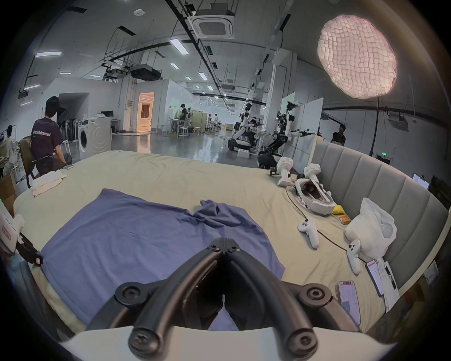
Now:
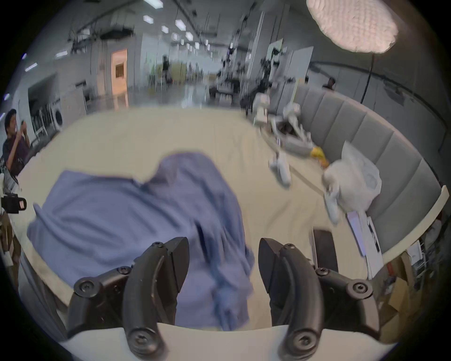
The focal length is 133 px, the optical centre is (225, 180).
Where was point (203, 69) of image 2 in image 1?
[222, 120]
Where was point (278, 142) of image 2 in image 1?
[302, 203]
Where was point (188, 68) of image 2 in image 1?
[208, 118]
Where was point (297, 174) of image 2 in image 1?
[322, 236]
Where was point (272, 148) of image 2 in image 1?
[299, 211]
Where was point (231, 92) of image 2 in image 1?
[249, 145]
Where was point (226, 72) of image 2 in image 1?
[244, 126]
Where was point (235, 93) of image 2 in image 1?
[252, 146]
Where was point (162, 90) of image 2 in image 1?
[184, 137]
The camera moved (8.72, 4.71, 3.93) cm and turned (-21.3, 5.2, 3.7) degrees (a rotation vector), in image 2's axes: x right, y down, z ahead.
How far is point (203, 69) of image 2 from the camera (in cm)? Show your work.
Same point in image 1: (222, 120)
Lens distortion: too large to triangulate
Estimated depth ≈ 458.3 cm
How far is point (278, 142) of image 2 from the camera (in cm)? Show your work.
Same point in image 1: (302, 203)
Lens distortion: too large to triangulate
Estimated depth ≈ 60.7 cm
